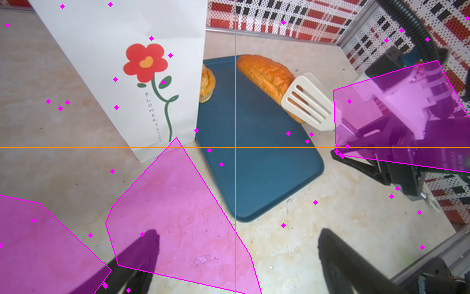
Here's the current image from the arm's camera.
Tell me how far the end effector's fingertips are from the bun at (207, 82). 0.333 m
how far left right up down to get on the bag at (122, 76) 0.106 m to the left; 0.072 m up
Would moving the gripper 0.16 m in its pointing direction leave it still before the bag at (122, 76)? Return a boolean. false
